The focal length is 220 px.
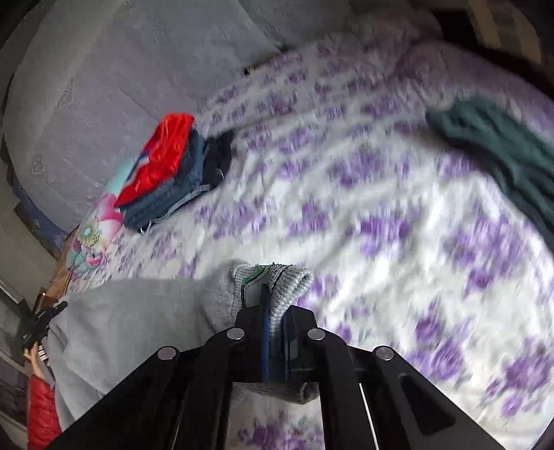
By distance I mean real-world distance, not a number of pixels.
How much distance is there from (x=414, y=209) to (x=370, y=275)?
0.216ft

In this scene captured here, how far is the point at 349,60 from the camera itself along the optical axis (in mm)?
372

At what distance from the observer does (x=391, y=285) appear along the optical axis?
0.12m

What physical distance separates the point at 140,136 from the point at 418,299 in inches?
35.23

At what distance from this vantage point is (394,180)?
17.9 centimetres

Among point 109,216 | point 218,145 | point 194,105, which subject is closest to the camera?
point 218,145

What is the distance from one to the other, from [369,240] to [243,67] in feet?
1.88

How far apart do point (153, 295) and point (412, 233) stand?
0.941 ft

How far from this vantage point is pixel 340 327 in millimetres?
122

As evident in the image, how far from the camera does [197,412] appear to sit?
0.132 ft

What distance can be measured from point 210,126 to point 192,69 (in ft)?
0.68

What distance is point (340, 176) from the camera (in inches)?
8.77

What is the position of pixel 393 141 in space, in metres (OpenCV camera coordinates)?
(0.134, -0.098, 0.217)

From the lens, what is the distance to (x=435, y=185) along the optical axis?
0.15 m

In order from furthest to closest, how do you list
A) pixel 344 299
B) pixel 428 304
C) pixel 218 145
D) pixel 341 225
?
pixel 218 145
pixel 341 225
pixel 344 299
pixel 428 304

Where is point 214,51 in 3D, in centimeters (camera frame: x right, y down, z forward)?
(-16.6, -47.1, 44.5)

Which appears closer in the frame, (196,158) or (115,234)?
(196,158)

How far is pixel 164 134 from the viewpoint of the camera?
1.117 ft

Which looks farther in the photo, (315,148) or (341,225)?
(315,148)

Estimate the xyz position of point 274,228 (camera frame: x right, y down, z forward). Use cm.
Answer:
(-0.2, 0.4, 21.9)

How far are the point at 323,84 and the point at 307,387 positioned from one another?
1.590ft

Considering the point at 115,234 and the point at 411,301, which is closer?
the point at 411,301

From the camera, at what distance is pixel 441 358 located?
0.08 meters
